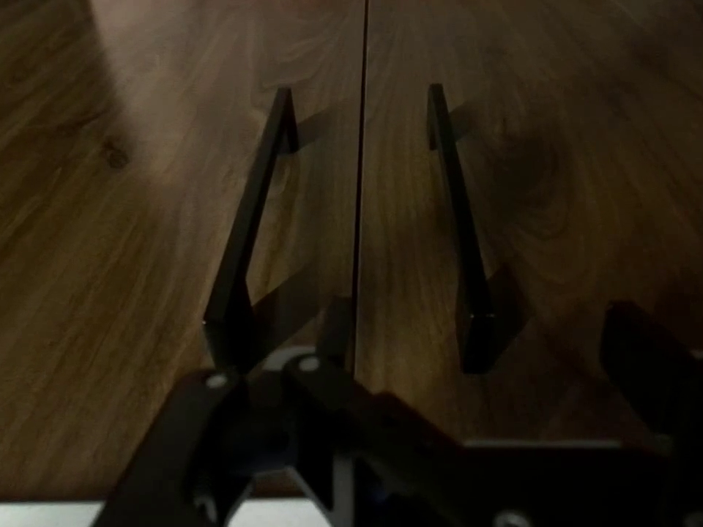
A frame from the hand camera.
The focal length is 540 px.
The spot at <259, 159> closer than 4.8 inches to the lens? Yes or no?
No
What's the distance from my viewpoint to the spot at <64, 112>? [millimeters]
430 millimeters
